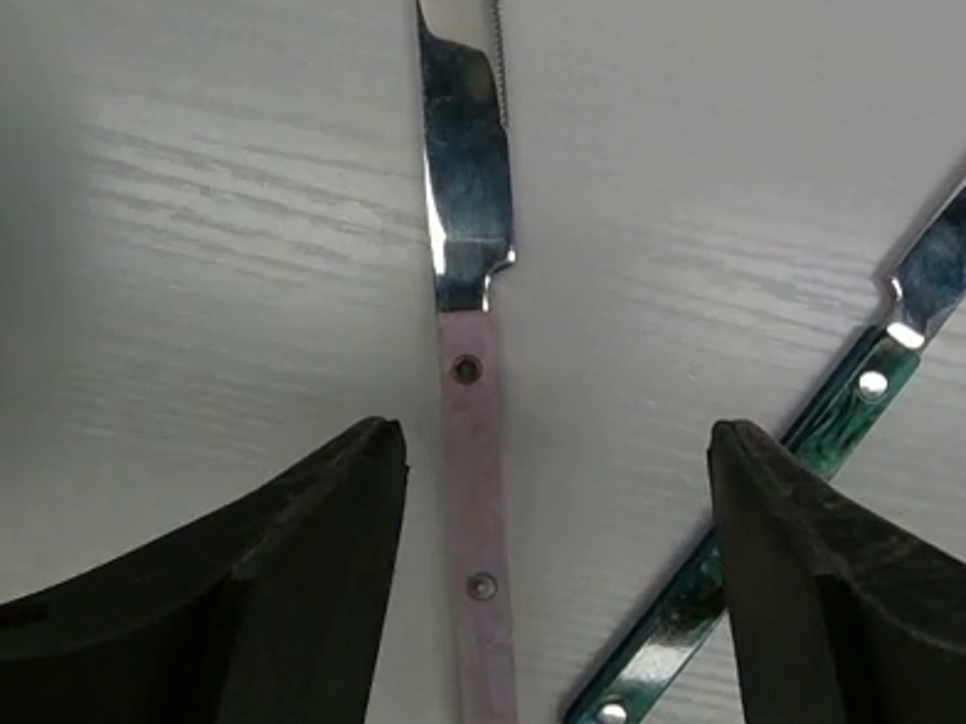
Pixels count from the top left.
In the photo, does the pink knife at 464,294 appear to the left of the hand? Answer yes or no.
Yes
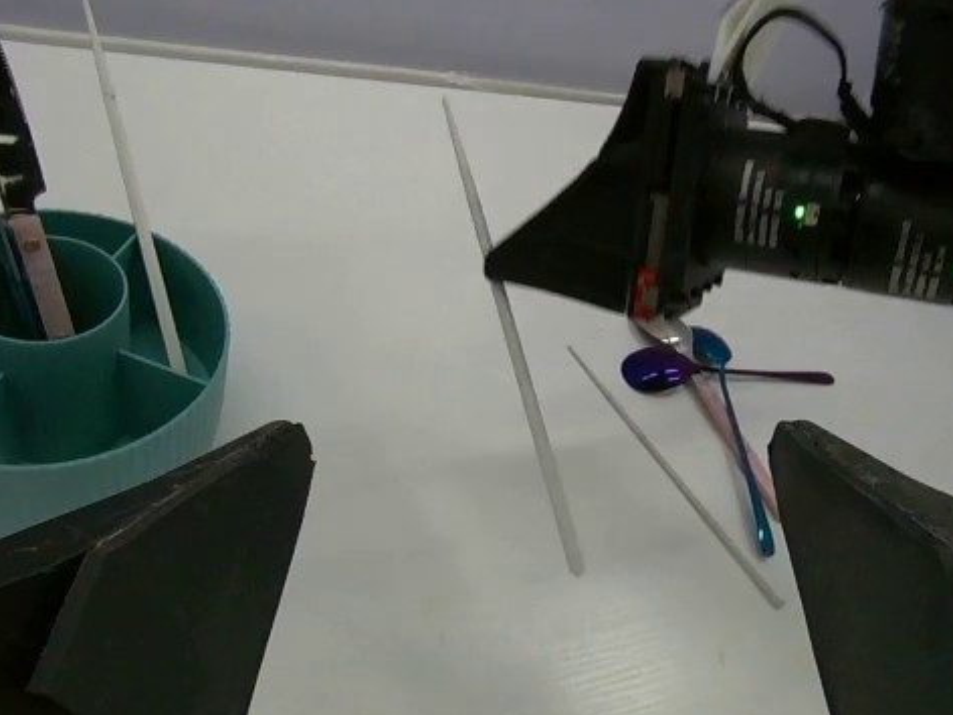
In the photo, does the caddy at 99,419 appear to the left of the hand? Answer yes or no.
Yes
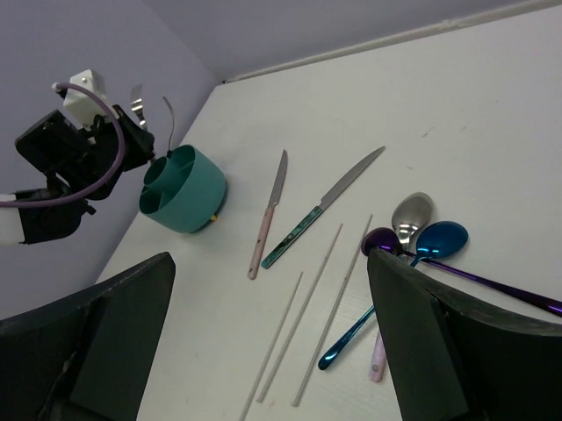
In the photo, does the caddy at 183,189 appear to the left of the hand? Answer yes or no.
Yes
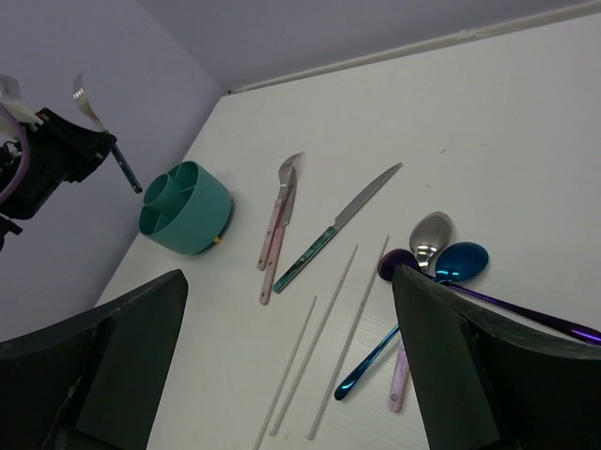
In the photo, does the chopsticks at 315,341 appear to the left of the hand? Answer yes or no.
No
